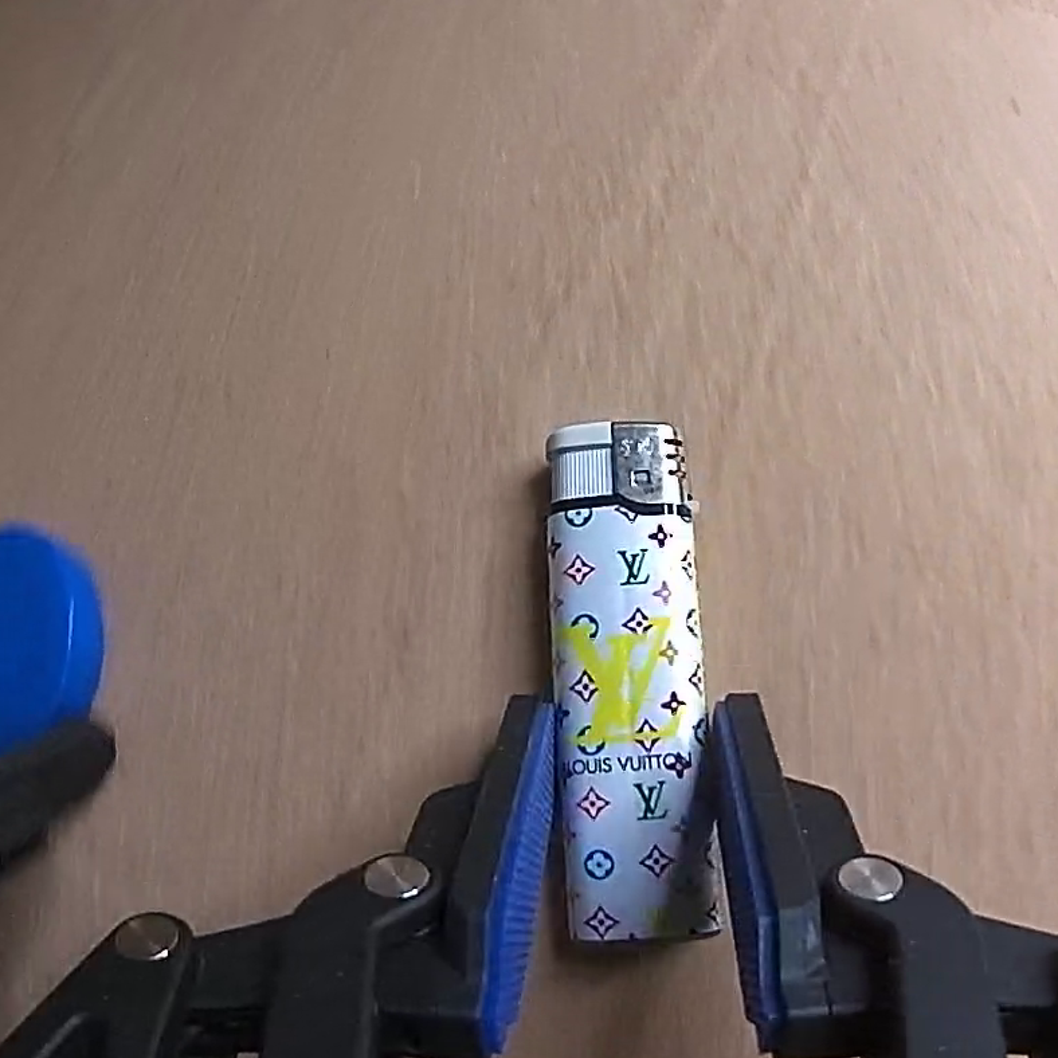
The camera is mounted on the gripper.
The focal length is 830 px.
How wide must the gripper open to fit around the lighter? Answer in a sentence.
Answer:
The physical width of the lighter comes out to 2.3 cm.
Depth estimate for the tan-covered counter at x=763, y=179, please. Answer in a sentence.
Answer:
The z-distance from the camera to the tan-covered counter is 16.3 cm.
